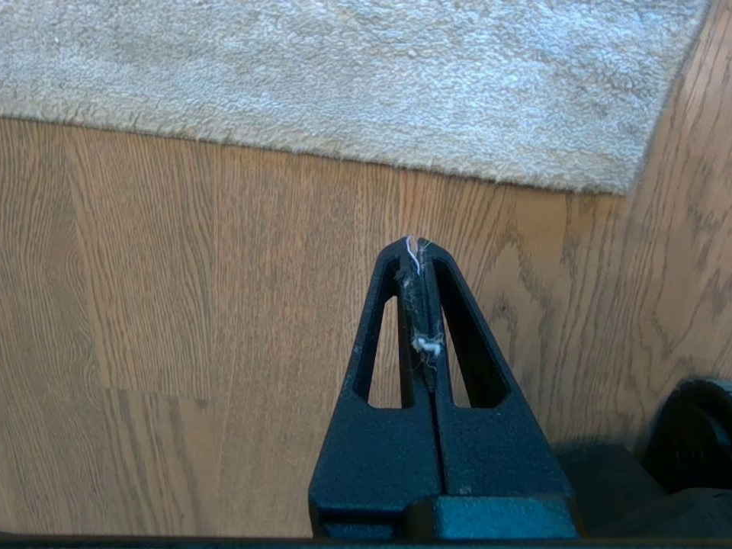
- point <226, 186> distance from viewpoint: 44.4 centimetres.
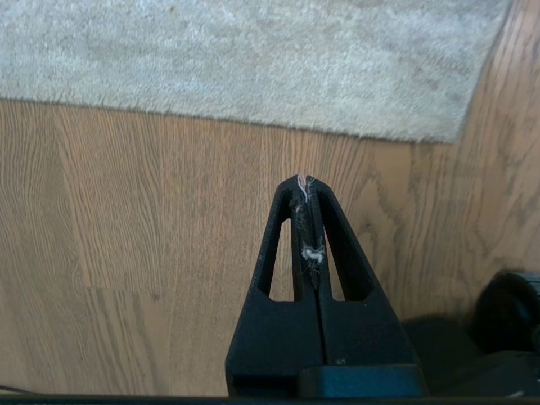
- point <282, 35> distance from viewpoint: 39.4 centimetres.
